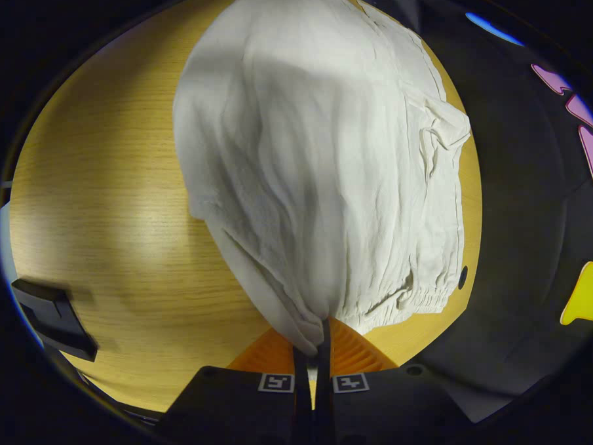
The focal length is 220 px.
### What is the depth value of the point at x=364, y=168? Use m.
about 0.156 m

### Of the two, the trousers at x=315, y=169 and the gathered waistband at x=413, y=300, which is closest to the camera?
the trousers

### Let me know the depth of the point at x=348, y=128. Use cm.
about 15.0 cm

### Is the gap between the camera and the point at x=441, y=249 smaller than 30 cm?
yes

